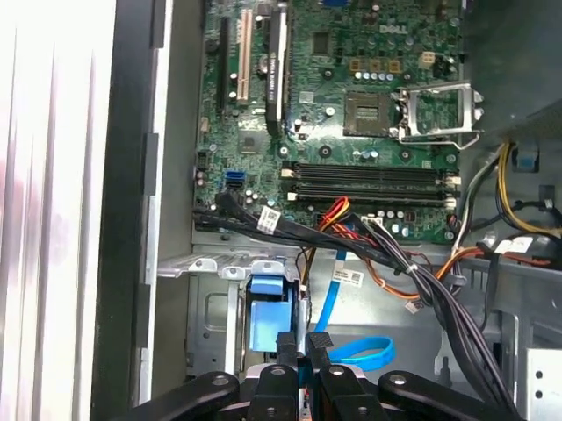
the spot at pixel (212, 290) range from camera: 336 mm.
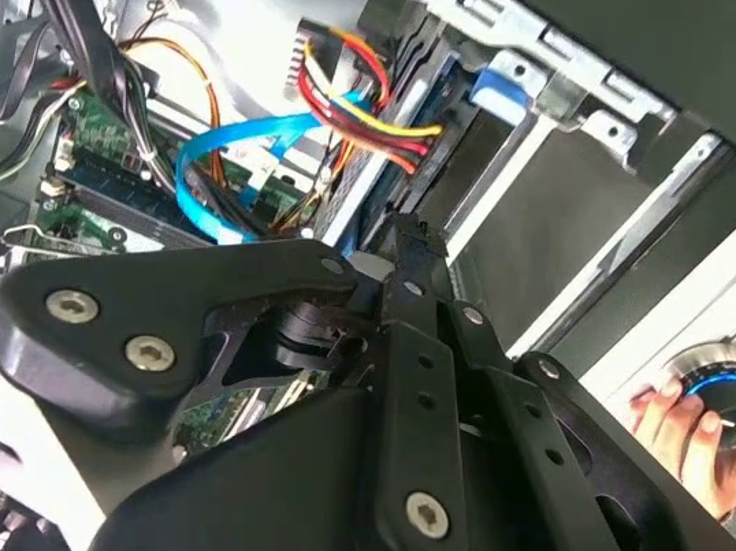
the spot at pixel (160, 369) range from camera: 69 mm.
